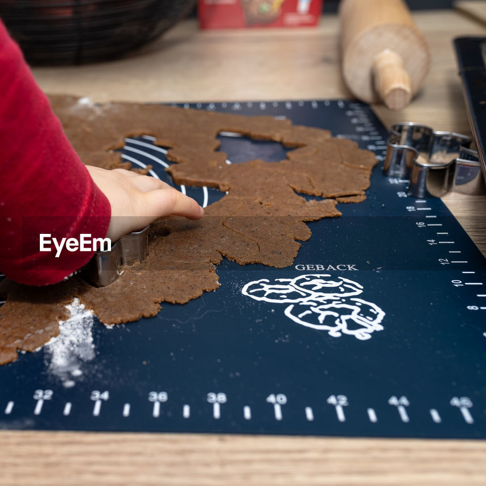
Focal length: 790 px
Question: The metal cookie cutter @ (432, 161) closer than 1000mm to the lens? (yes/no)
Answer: Yes.

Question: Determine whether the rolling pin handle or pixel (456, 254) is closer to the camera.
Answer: pixel (456, 254)

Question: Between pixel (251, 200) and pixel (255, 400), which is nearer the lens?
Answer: pixel (255, 400)

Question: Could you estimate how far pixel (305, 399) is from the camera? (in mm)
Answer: 328

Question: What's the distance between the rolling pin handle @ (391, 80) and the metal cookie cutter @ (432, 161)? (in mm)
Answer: 72

